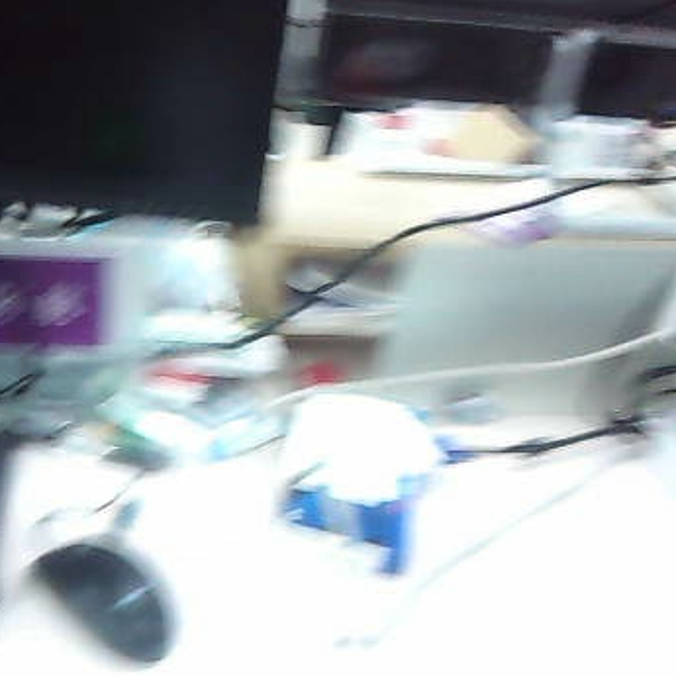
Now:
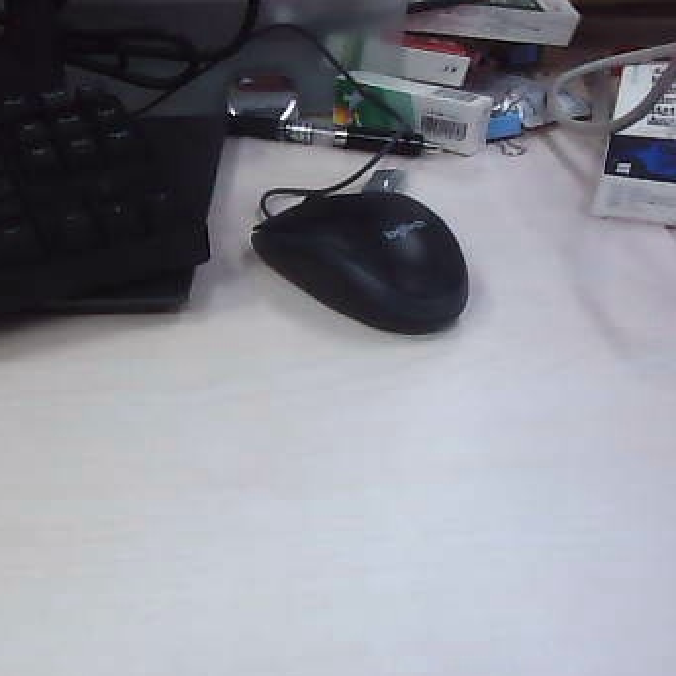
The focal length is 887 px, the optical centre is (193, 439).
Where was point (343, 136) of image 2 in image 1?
[106, 450]
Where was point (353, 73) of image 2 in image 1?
[111, 401]
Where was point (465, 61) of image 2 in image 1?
[199, 389]
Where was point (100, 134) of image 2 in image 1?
out of view
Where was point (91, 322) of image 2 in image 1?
out of view
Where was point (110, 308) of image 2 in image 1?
out of view
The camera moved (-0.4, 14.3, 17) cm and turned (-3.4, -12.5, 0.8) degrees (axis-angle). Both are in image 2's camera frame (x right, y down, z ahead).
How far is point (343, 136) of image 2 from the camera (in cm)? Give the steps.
Match in image 1: (106, 450)
Lens distortion: small
With the camera's turn undone = (106, 450) rotated by (3.4, 12.5, -0.8) degrees = (300, 397)
Shift in y = 397 - 136 = 261 px
Pixels from centre = 397 - 439 = -42 px
Depth = (focal length * move down - pixels from centre * move ahead) / shift = (887 * 14.3 - (-42) * 17) / 261 = (12684.1 - (-714)) / 261 = 13398.1 / 261 = 51.3 cm
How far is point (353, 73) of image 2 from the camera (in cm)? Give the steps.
Match in image 1: (111, 401)
Lens distortion: small
With the camera's turn undone = (111, 401) rotated by (3.4, 12.5, -0.8) degrees = (305, 347)
Shift in y = 347 - 73 = 274 px
Pixels from centre = 347 - 439 = -92 px
Depth = (focal length * move down - pixels from centre * move ahead) / shift = (887 * 14.3 - (-92) * 17) / 274 = (12684.1 - (-1564)) / 274 = 14248.1 / 274 = 52.0 cm
